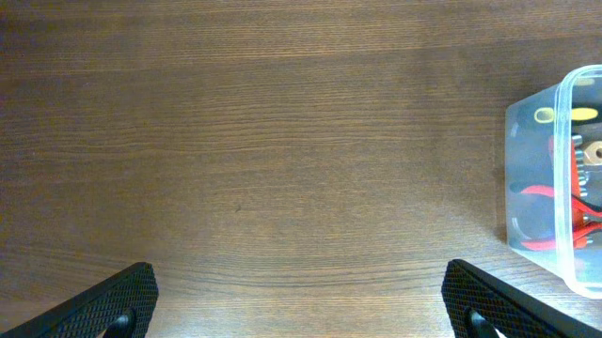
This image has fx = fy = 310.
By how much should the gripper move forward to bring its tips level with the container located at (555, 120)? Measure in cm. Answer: Still 17 centimeters.
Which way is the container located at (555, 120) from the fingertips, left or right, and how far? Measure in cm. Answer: 20 centimeters to the right or so.
